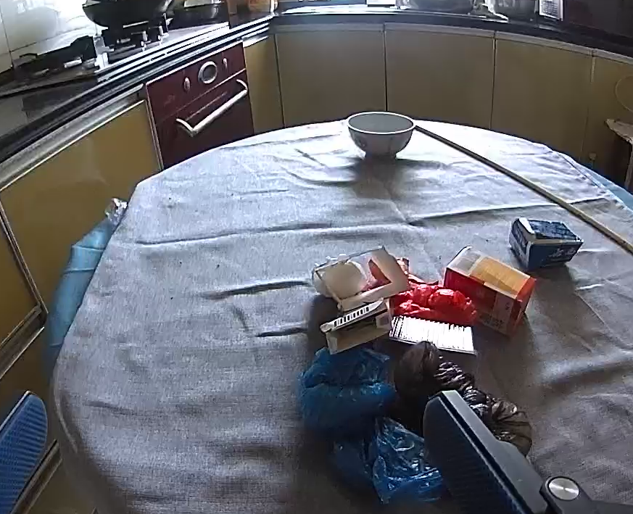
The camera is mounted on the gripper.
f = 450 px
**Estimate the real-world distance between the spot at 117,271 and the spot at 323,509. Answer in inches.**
They're about 14.2 inches apart.

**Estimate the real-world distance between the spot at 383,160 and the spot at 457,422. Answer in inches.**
They're about 26.3 inches apart.

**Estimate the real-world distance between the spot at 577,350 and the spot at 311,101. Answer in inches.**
They're about 60.6 inches apart.

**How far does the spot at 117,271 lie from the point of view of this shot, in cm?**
It's about 48.5 centimetres away.

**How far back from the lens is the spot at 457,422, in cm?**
9.4 centimetres, roughly.

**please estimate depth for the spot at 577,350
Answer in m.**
I'd estimate 0.373 metres.

